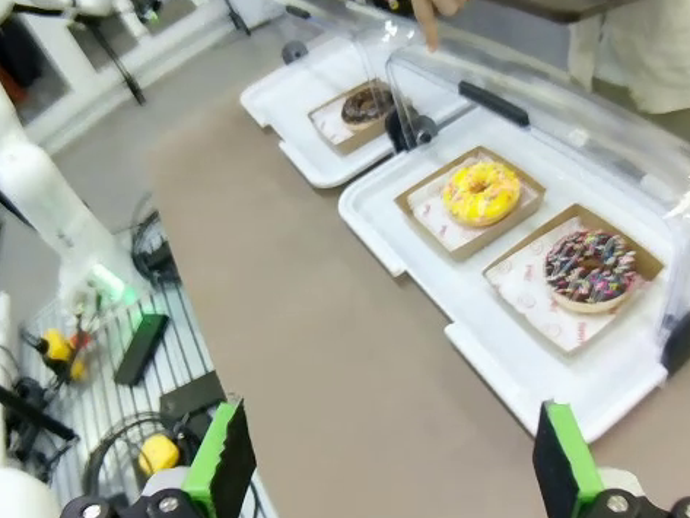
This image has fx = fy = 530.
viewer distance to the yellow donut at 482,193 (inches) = 24.0
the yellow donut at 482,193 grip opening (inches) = 3.6
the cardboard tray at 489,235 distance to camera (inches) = 23.1
